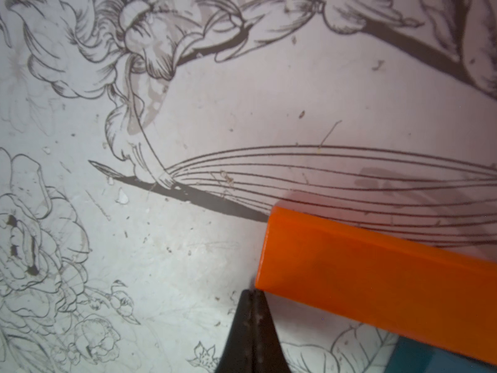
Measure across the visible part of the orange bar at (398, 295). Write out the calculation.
Actual span ≈ 3.1 cm
Opposite edges: (388, 330), (415, 243)
Apparent span = √((415 − 388)² + (330 − 243)²) = 91 px
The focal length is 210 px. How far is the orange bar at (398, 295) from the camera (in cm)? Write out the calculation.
Depth = focal length × actual span / apparent span = 210 × 3.1 / 91 = 7.2 cm
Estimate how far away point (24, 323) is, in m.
0.13
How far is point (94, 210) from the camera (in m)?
0.11
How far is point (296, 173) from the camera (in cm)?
8.8
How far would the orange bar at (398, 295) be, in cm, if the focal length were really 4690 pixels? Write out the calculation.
Depth = focal length × actual span / apparent span = 4690 × 3.1 / 91 = 159.8 cm
